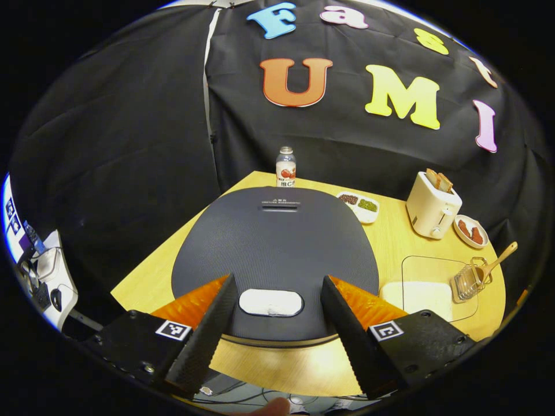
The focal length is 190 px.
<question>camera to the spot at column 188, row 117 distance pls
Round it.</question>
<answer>71 cm.</answer>
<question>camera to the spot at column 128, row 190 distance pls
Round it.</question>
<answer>60 cm.</answer>
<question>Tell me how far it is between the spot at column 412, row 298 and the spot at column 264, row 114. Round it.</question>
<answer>83 cm.</answer>
